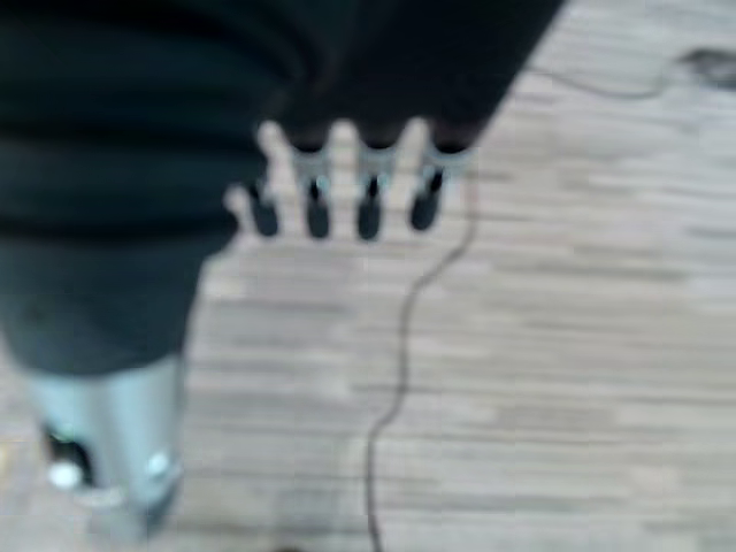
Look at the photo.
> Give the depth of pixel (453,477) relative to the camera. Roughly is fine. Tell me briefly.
Close to 0.55 m.
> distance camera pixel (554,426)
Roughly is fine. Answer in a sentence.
The camera is 0.60 m from pixel (554,426).
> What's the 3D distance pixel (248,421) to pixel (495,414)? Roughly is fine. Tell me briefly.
Around 0.40 m.
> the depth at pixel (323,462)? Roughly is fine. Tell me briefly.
Maybe 0.55 m.
